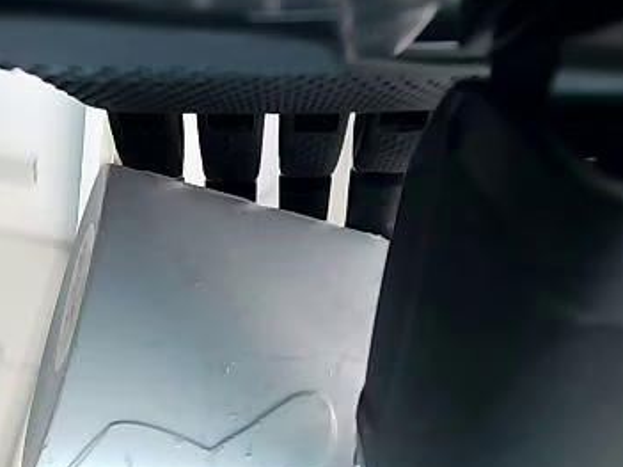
How far into the scene is the cup at pixel (205, 359), counting from the camera?
Answer: Close to 3.5 inches.
How far into the scene is the point at (100, 100), counting from the camera?
Answer: Close to 3.4 inches.
How far into the scene is the point at (604, 450), counting from the camera?
Answer: Close to 2.0 inches.
How far into the scene is the point at (57, 450), counting from the camera?
Answer: Close to 3.3 inches.
How far into the scene is the point at (178, 451), counting from the camera?
Answer: Close to 3.5 inches.
How far into the scene is the point at (96, 459), counting from the camera?
Answer: Close to 3.4 inches.
What distance separates the point at (229, 306) from the camera?
Answer: Approximately 3.6 inches.
